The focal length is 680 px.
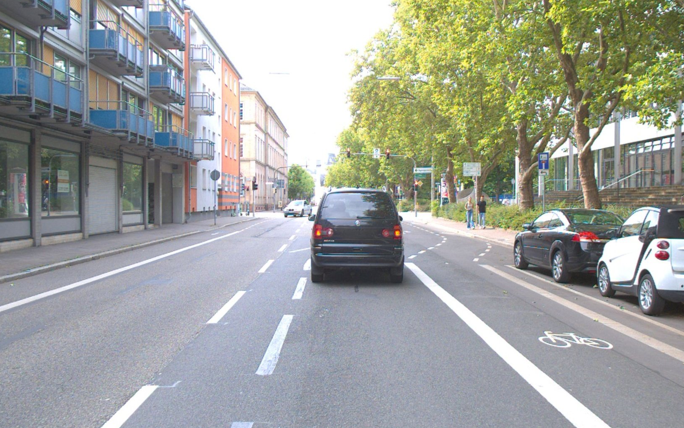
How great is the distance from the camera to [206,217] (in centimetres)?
4788

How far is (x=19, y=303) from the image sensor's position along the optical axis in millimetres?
10680

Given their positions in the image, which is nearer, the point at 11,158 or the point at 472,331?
the point at 472,331

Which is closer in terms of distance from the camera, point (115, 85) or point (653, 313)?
point (653, 313)

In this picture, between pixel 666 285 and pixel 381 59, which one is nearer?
pixel 666 285

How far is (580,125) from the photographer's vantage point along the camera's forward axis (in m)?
24.1

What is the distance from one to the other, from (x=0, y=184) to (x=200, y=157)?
17473 mm

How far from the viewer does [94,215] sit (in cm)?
2560

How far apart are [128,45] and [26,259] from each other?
450 inches

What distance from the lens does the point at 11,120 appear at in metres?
18.6

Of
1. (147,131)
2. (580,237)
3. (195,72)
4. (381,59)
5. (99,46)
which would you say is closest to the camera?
(580,237)

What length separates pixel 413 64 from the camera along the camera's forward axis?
40.7m

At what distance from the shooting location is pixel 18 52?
19.6 m

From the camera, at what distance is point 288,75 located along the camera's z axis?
1603 inches

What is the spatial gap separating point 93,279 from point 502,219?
76.5ft

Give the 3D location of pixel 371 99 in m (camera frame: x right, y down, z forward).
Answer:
(2.35, -8.64, 53.54)

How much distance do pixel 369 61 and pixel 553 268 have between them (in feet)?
116

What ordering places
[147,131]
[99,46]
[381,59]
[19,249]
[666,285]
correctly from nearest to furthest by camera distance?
[666,285]
[19,249]
[99,46]
[147,131]
[381,59]

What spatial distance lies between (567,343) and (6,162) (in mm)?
22840

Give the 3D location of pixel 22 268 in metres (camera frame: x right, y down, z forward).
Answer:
(-7.17, 1.16, 15.30)

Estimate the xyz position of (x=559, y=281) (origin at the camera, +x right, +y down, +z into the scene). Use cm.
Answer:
(433, 128, 1346)

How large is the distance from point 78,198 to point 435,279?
15904 millimetres

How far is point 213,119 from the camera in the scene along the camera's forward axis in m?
49.2
